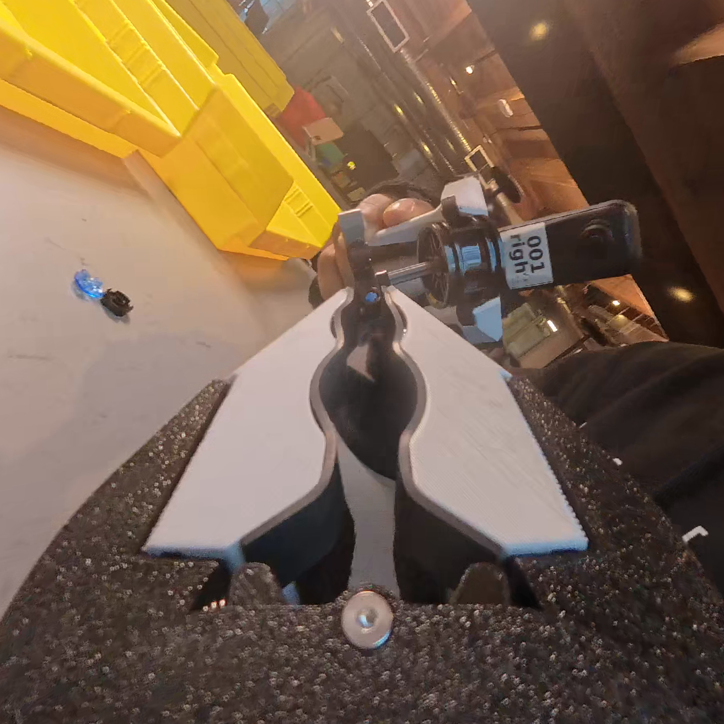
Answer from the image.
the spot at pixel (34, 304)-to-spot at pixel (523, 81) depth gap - 3435mm
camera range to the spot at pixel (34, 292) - 208mm
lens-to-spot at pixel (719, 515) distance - 259mm
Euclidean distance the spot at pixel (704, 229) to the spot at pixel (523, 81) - 2083mm
